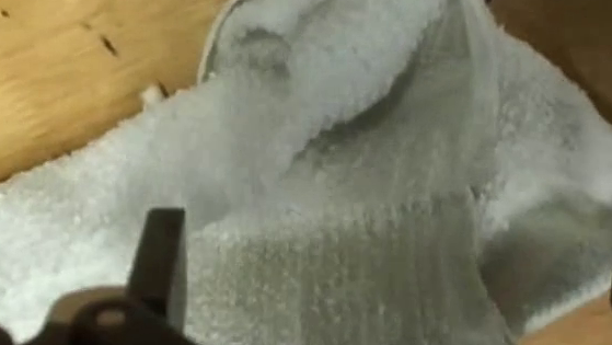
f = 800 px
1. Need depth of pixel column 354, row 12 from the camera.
0.19 meters.
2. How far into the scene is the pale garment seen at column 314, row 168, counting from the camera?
0.19 meters.
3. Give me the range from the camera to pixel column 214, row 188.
0.19 meters.
